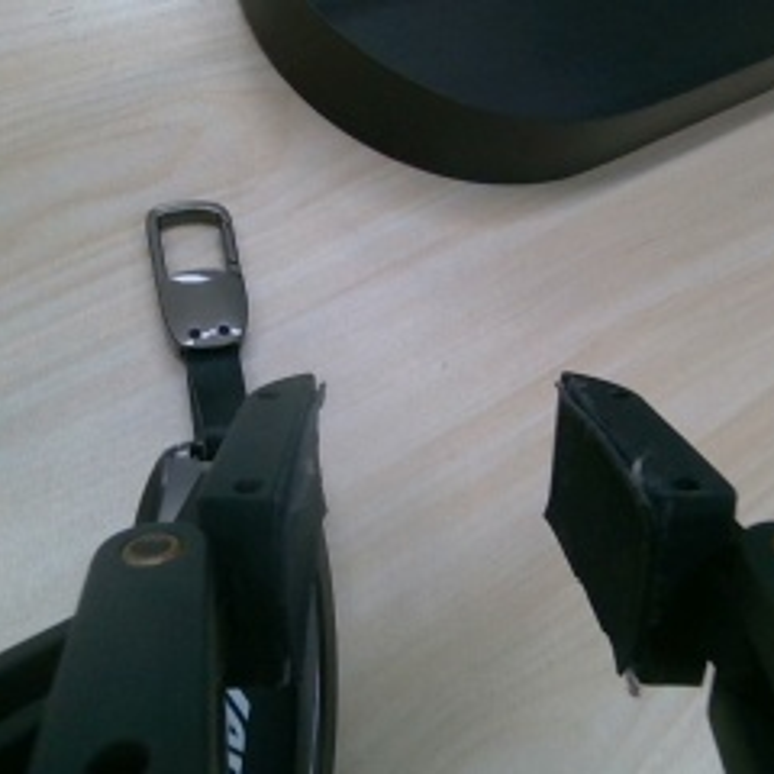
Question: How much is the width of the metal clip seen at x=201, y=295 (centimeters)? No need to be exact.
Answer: 2

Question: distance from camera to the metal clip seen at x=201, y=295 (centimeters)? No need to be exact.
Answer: 17

